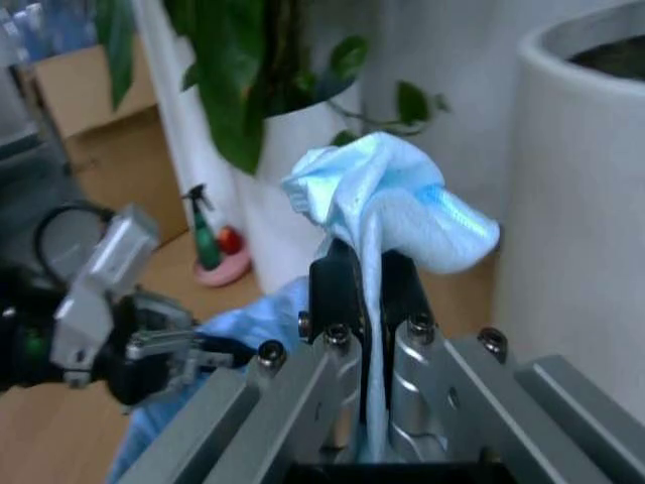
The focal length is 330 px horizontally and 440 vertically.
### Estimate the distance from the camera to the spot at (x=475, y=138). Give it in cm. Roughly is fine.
About 86 cm from the camera.

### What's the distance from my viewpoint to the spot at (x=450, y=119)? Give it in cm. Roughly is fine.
Its depth is about 89 cm.

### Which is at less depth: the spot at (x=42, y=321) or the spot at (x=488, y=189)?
Closer: the spot at (x=42, y=321)

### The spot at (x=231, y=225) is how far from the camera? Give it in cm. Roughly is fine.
Depth: 108 cm.

